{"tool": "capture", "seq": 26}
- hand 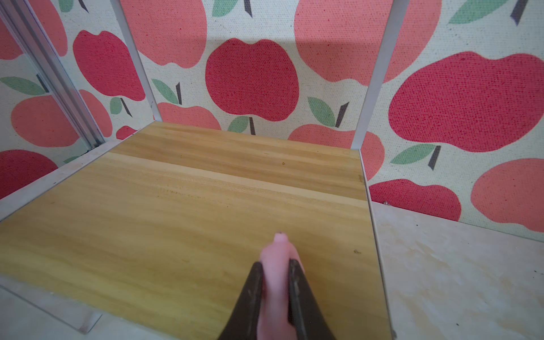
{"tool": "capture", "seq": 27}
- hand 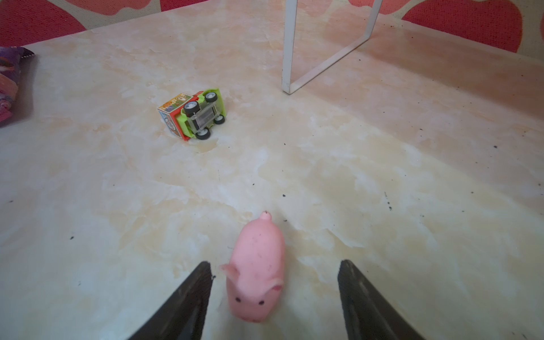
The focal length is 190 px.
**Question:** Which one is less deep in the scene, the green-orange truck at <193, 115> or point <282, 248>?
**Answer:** point <282, 248>

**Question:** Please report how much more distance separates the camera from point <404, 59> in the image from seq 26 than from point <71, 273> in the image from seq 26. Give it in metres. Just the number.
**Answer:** 0.155

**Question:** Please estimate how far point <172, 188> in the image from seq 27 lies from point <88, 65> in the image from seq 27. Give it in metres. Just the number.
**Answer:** 0.255

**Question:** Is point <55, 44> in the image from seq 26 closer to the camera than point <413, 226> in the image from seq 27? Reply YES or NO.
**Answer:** NO

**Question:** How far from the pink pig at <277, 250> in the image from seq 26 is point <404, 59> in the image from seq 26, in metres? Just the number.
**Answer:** 0.325

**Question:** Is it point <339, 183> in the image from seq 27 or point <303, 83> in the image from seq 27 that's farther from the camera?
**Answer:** point <303, 83> in the image from seq 27

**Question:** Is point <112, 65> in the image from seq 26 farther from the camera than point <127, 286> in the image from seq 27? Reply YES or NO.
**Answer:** YES

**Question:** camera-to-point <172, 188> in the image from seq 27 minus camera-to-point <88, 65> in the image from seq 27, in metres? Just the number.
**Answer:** -0.111

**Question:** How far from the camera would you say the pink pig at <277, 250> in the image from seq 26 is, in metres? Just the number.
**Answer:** 0.091

